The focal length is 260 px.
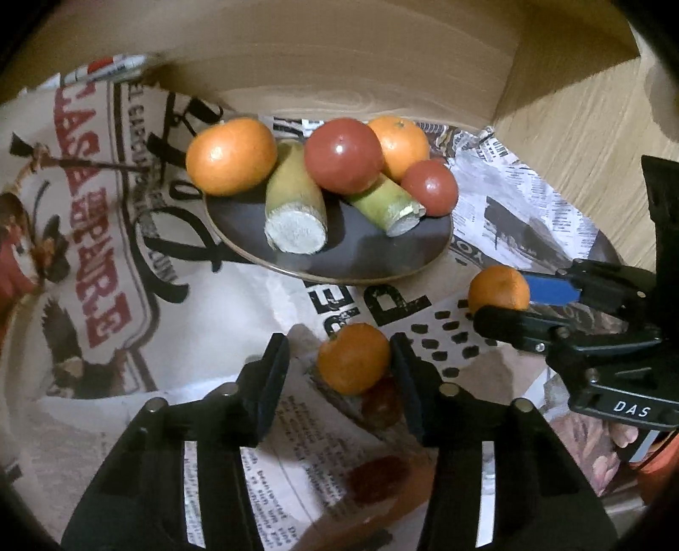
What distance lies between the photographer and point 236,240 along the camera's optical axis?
13.6cm

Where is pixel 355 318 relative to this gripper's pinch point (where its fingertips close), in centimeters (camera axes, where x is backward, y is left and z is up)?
(-1.3, -0.9, 1.0)

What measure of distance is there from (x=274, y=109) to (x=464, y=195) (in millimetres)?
238

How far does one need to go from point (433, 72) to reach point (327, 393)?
1.294 feet

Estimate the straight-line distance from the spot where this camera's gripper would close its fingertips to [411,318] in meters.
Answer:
0.05

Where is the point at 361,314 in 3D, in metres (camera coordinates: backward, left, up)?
(-0.145, -0.013, -0.023)

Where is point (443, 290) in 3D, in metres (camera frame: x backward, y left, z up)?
(-0.164, -0.070, -0.011)

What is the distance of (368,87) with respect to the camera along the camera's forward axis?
0.879 feet

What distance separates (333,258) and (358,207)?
51mm

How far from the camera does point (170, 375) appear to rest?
0.336ft

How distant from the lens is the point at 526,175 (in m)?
0.31

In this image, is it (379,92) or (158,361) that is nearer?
(158,361)

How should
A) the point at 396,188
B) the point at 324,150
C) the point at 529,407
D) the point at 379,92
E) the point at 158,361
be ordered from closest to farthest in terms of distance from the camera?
the point at 529,407, the point at 158,361, the point at 324,150, the point at 396,188, the point at 379,92

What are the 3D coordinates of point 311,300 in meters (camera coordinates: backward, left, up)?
(-0.146, 0.015, -0.015)

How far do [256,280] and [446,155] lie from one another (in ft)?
1.11

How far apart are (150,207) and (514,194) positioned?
0.43 metres

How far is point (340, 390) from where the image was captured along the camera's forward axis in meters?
0.10

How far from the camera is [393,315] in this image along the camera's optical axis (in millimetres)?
149

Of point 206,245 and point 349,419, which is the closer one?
point 349,419

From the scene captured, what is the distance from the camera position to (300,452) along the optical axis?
0.09 m

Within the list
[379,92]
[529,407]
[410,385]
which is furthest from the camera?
[379,92]

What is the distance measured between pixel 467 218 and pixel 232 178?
0.682 ft

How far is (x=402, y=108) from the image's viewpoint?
306 mm

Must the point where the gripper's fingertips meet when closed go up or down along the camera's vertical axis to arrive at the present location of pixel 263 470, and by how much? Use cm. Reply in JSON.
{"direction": "down", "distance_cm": 4.8}

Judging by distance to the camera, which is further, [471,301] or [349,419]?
[471,301]

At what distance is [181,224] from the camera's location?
0.16 metres

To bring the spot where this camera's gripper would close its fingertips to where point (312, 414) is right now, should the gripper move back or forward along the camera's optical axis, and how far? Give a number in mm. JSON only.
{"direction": "back", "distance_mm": 25}
